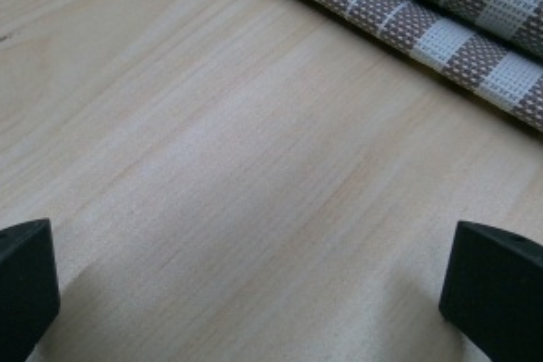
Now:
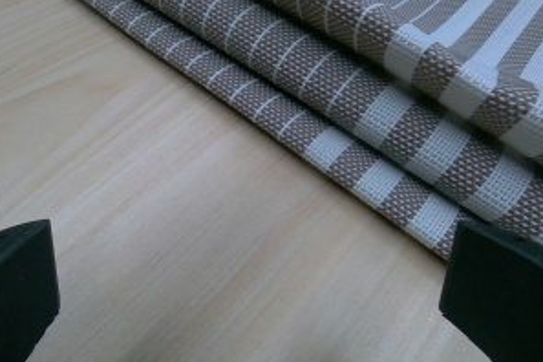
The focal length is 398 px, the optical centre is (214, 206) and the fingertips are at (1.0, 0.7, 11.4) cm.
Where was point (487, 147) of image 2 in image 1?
out of view
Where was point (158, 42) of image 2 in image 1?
out of view
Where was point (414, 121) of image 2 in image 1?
out of view
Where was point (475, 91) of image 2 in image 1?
out of view
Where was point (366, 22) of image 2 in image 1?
out of view
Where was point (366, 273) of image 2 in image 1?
[499, 187]
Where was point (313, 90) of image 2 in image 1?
out of view
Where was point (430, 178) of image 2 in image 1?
out of view
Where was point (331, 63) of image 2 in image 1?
out of view
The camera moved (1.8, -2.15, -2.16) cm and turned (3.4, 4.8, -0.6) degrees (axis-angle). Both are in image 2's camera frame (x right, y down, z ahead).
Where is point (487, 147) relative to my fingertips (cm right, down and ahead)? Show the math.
Same point in image 1: out of view, so can't triangulate
Depth by eye: about 13.2 cm
Right of the camera: about 9.2 cm
Down from the camera: about -2.0 cm
From the fingertips = (right, down, depth) - fingertips = (9.2, -2.0, 13.2) - (1.0, 0.7, 11.4) = (8.2, -2.7, 1.8) cm
Is that point where the fingertips would close? no
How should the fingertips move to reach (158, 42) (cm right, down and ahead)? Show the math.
Same point in image 1: out of view, so can't triangulate
Depth by eye: about 17.9 cm
Right of the camera = (x - centre x) * depth / focal length = (158 - 214) * 17.9 / 398 = -2.5 cm
Down from the camera = (y - centre y) * depth / focal length = (42 - 206) * 17.9 / 398 = -7.4 cm
From the fingertips = (right, down, depth) - fingertips = (-2.5, -7.4, 17.9) - (1.0, 0.7, 11.4) = (-3.5, -8.1, 6.5) cm
Is that point where the fingertips would close? no
